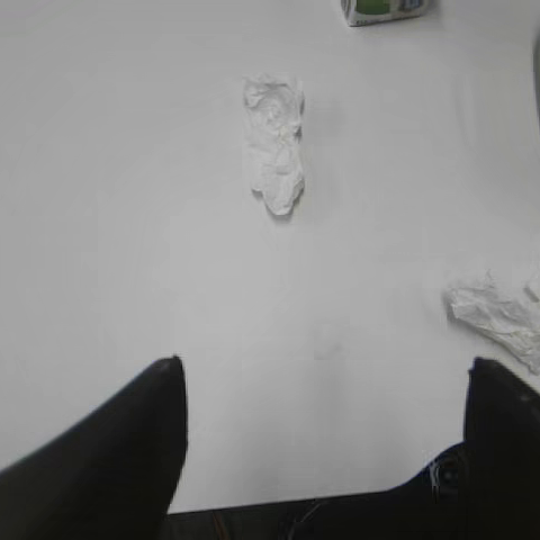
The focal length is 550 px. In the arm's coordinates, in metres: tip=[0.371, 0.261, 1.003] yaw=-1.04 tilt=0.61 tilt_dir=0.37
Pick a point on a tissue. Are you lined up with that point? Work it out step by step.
Tissue: pixel (272, 98)
Going straight down, the gripper lands at: (277, 393)
Offset right in the picture: about -0.009 m
Offset up in the picture: about 0.205 m
Picture right, in the arm's axes = (cos(yaw), sin(yaw)) = (cos(-1.04), sin(-1.04)) = (0.506, -0.862)
Picture up, in the arm's axes = (-sin(yaw), cos(yaw)) = (0.862, 0.506)
Move = offset right * picture right + offset up * picture up = -0.009 * (0.506, -0.862) + 0.205 * (0.862, 0.506) = (0.172, 0.111) m
Goal = tip + move = (0.371, 0.261) + (0.172, 0.111) = (0.543, 0.372) m
Length of the move = sqrt(0.172^2 + 0.111^2) = 0.205 m
Lined up (within 0.02 m)? 0.205 >= 0.02, so no
